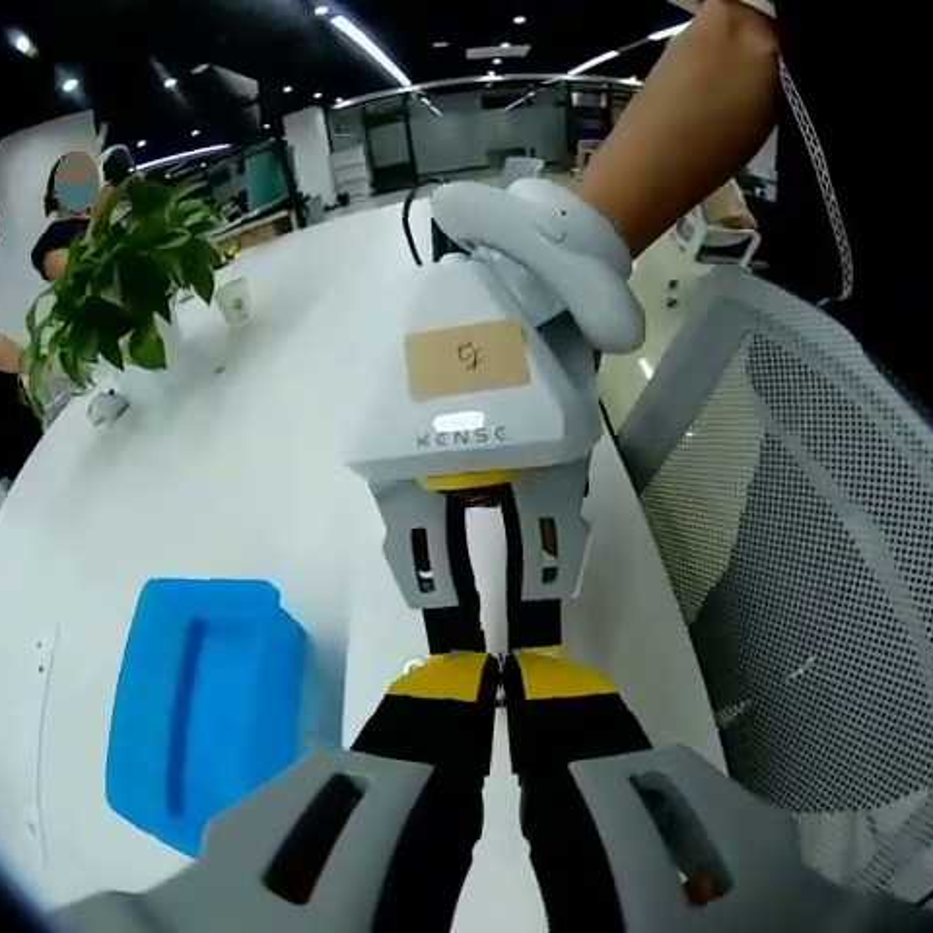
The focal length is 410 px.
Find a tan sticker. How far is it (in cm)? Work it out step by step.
Position in the image: (475, 358)
Opposite edges: (408, 368), (525, 350)
Apparent span = sqrt((525 - 408)^2 + (368 - 350)^2) = 118 px
Actual span: about 2.4 cm
Distance from the camera = focal length * actual span / apparent span = 410 * 2.4 / 118 = 8.3 cm
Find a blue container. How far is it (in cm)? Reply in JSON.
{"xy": [207, 724], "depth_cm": 17.4}
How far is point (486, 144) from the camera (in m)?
4.695
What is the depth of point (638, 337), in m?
0.085
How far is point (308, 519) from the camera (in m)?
0.291
